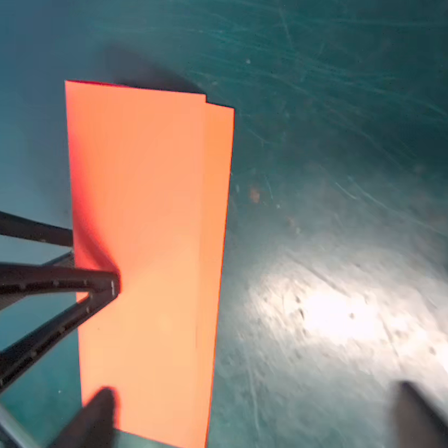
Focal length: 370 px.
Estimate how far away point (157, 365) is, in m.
0.211
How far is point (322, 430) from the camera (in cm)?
16.1
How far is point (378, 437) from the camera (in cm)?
14.5
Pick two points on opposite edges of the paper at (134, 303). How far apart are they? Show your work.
Real size ~ 19.8 cm
Opposite edges: (125, 431), (150, 90)
Size in the image = sqrt((150 - 125)**2 + (431 - 90)**2) = 342 px
